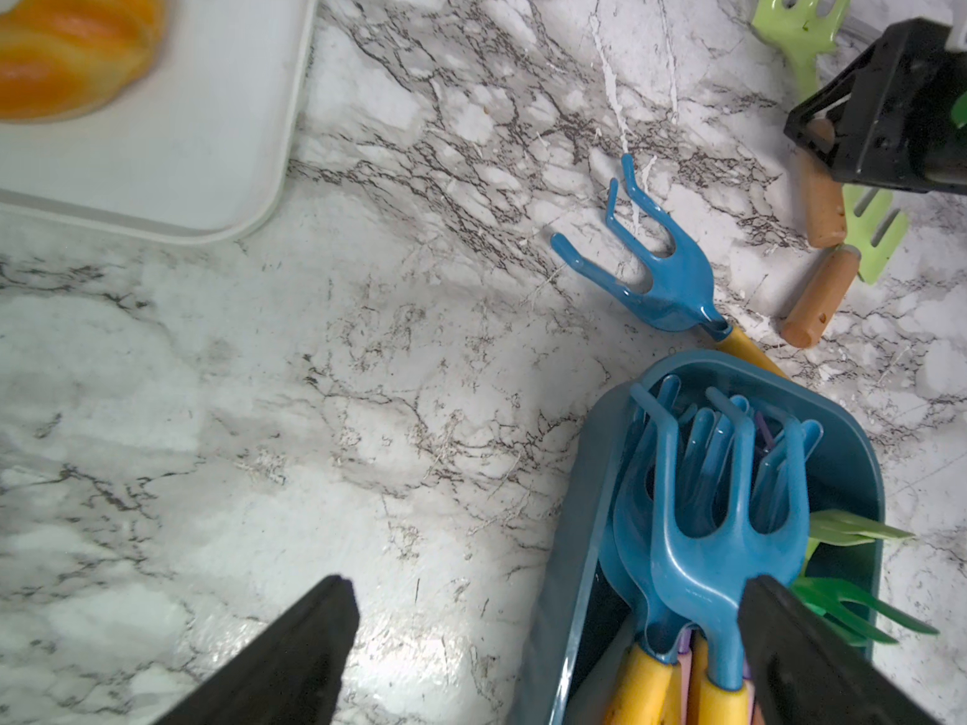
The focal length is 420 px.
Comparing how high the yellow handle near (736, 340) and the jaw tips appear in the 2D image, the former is higher.
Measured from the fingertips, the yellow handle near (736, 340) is 20.4 cm away.
